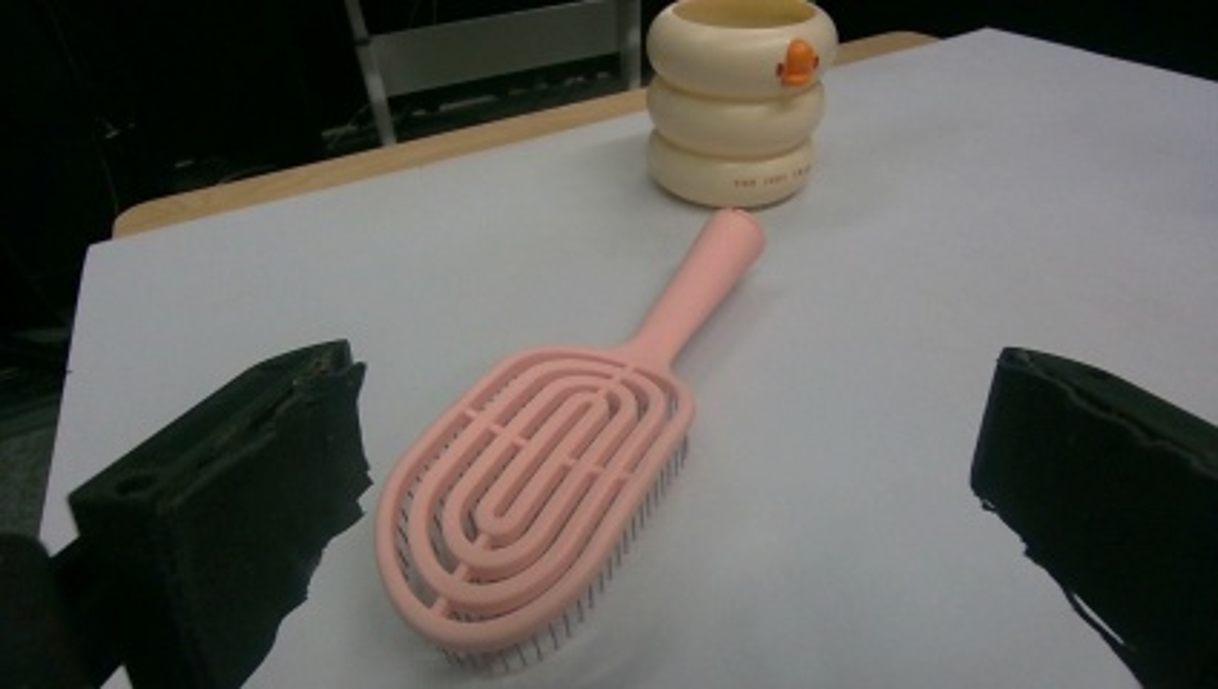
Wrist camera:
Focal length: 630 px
Prompt: Suppose the handle seen at (728,245) was accidentally set down in the hairbrush seen at (527,483)'s spot. To return it, should it go left or right in this view?
Response: right

Prompt: After applying np.flipud to the image, which would appear lower, the handle seen at (728,245) or the hairbrush seen at (527,483)?
Response: the handle

Prompt: Consider two claims. First: the hairbrush seen at (527,483) is farther from the lens than the handle seen at (728,245). Second: the handle seen at (728,245) is farther from the lens than the hairbrush seen at (527,483). Which one is correct, the second claim or the first claim?
Response: the second claim

Prompt: If the handle seen at (728,245) were moved slightly leftward in the frame, would it get farther from the hairbrush seen at (527,483) in the image?
Response: no

